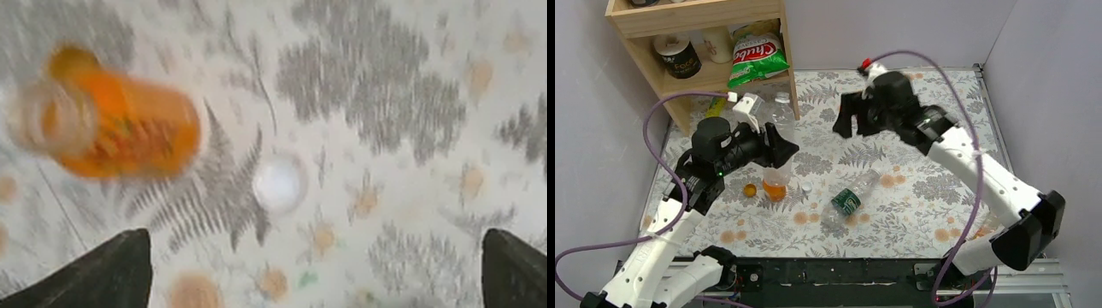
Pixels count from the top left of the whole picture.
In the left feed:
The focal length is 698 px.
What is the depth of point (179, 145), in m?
0.425
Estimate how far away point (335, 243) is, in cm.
41.2
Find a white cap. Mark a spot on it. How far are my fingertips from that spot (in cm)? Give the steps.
Where the fingertips would meet: pixel (314, 246), depth ≈ 14.9 cm
White cap: pixel (277, 183), depth ≈ 42.7 cm
Forward = object depth − fingertip depth = 42.7 − 14.9 = 27.8 cm
Right of the fingertips ≈ -2.6 cm
Down from the fingertips ≈ -0.3 cm
Total distance = √(forward² + right² + down²) = √(27.8² + (-2.6)² + (-0.3)²) = 27.9 cm
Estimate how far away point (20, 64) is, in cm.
50.3
